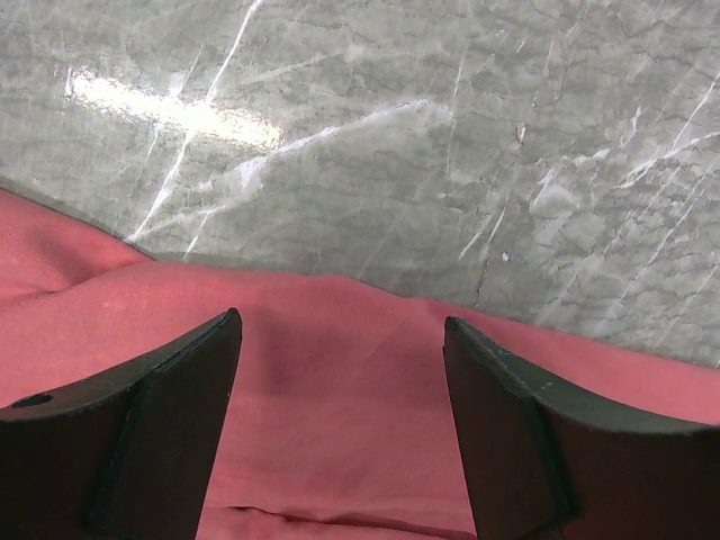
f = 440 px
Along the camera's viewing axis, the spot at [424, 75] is 18.6 cm out.
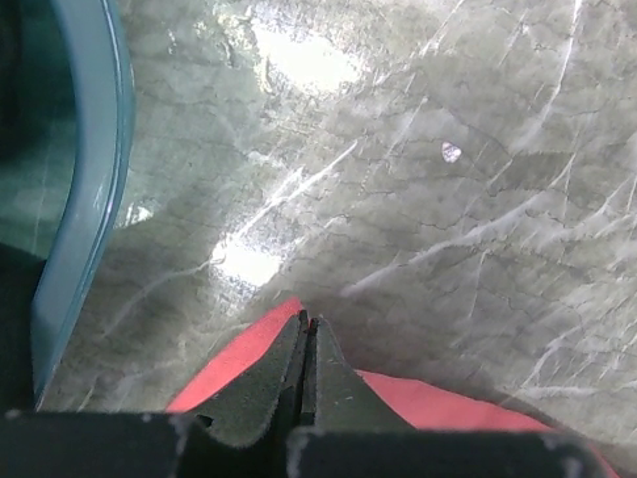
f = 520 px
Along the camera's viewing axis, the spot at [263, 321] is 20.2 cm out.
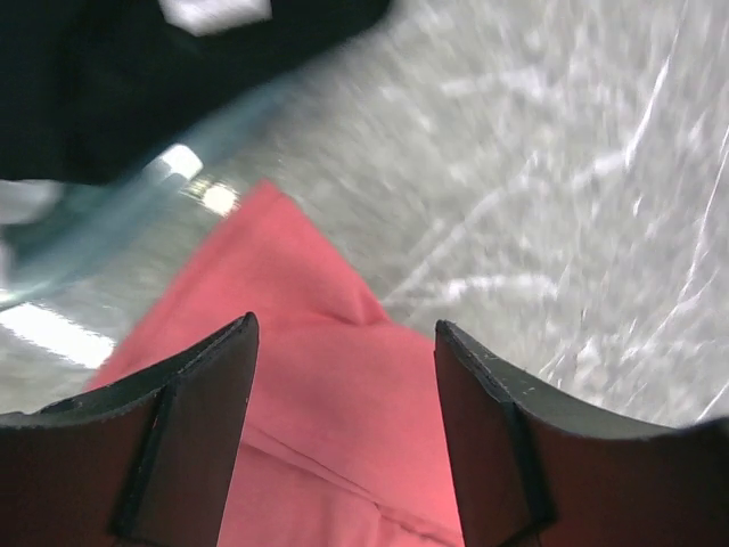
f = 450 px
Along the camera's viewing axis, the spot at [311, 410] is 26.4 cm out.
